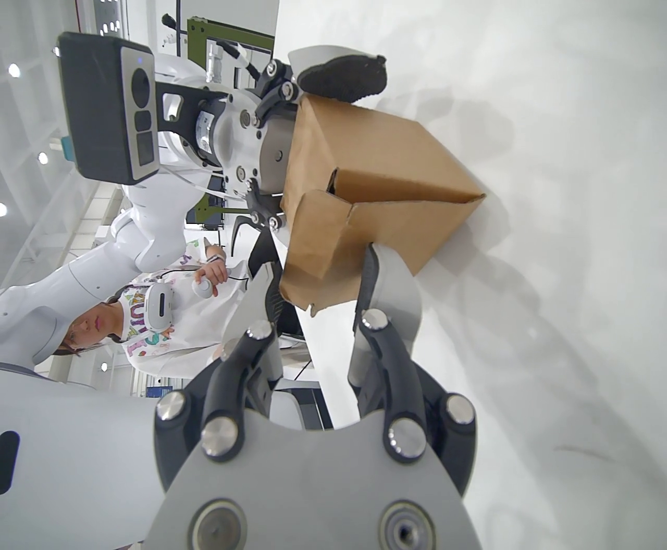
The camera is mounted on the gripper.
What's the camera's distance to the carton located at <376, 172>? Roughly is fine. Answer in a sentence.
The camera depth at the carton located at <376, 172> is 10 cm.
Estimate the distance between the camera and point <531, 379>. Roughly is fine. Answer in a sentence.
Measured from the camera, point <531, 379> is 11 cm away.
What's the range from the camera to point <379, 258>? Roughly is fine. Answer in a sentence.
Point <379, 258> sits 10 cm from the camera.
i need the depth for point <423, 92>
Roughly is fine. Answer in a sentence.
Point <423, 92> sits 16 cm from the camera.
